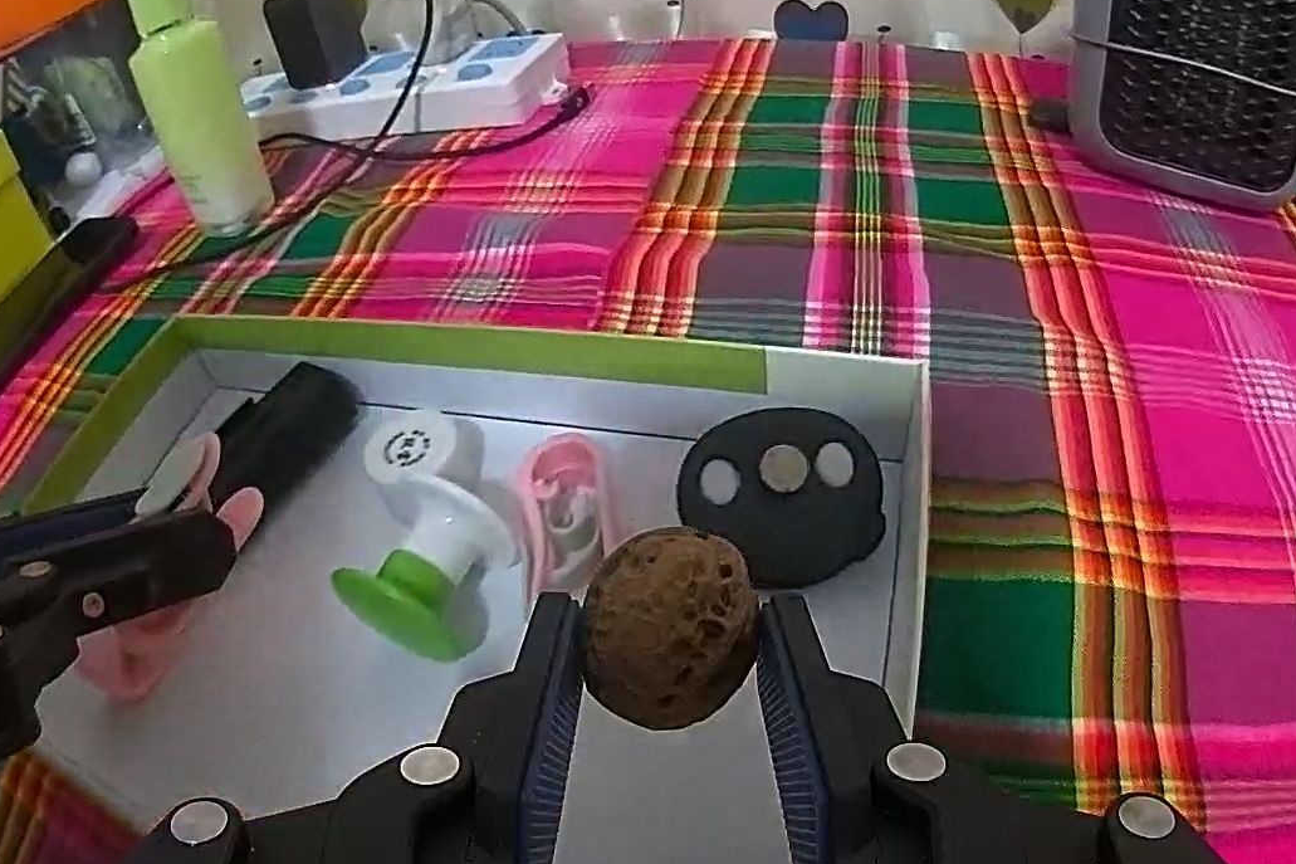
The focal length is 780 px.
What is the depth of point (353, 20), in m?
0.40
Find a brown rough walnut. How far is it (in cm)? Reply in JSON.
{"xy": [669, 630], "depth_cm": 10.9}
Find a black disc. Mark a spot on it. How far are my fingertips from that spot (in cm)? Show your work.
Where the fingertips would meet: pixel (668, 636), depth: about 12.9 cm
Black disc: pixel (782, 504), depth: about 16.4 cm
Ahead = object depth - fingertip depth = 16.4 - 12.9 = 3.5 cm
Right of the fingertips: about 2.5 cm
Down from the fingertips: about -1.9 cm
Straight-line distance = sqrt(ahead^2 + right^2 + down^2) = sqrt(3.5^2 + 2.5^2 + (-1.9)^2) = 4.7 cm
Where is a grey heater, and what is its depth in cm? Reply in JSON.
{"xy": [1203, 52], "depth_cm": 22.1}
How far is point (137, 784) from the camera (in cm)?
14.9
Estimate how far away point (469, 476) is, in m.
0.20
